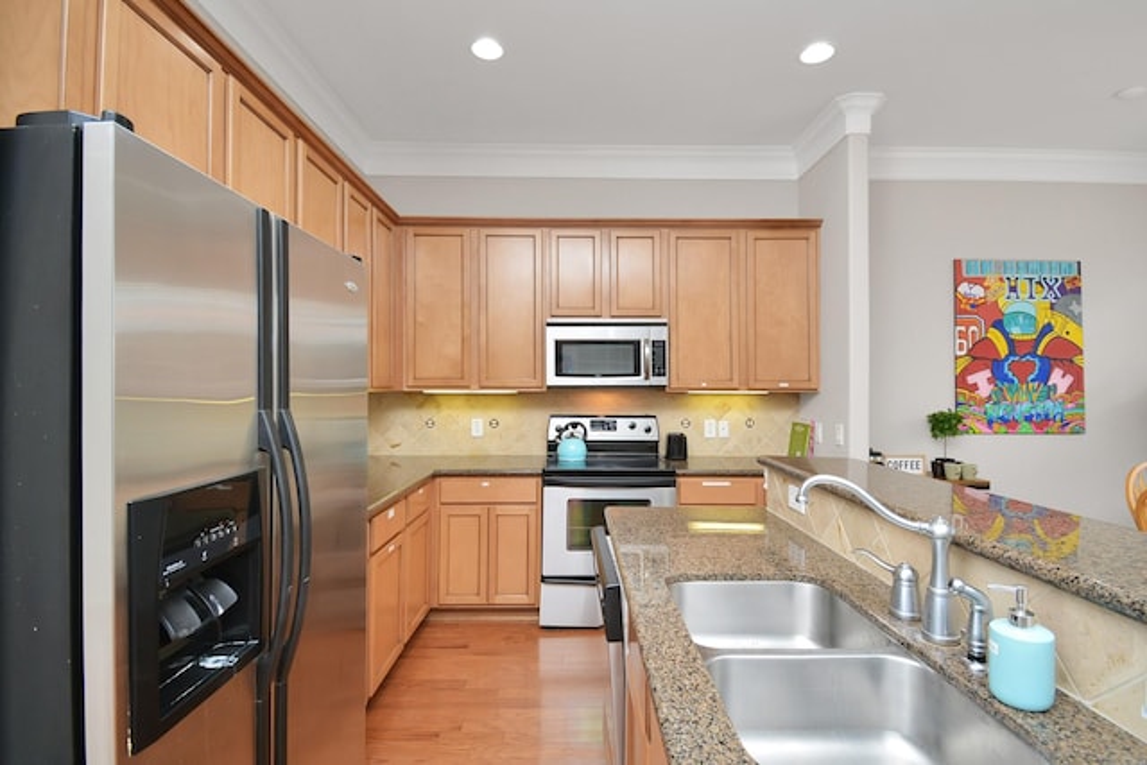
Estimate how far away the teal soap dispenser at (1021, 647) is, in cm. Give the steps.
Edges: (1022, 586), (1021, 710)
Actual span: about 16.7 cm
Apparent span = sqrt((1022 - 1021)^2 + (710 - 586)^2) = 124 px
Focal length: about 540 px
Distance = focal length * actual span / apparent span = 540 * 16.7 / 124 = 72.7 cm
